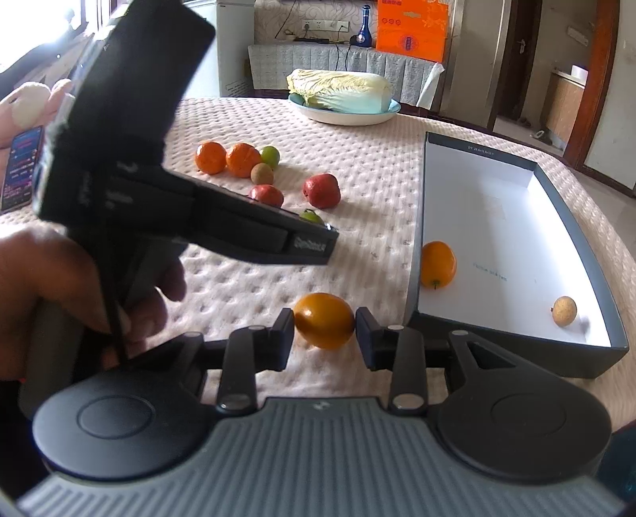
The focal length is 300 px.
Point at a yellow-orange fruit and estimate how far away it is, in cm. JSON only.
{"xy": [324, 320], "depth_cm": 12.7}
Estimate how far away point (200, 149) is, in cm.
30.8
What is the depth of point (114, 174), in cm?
6.6
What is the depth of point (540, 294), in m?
0.200
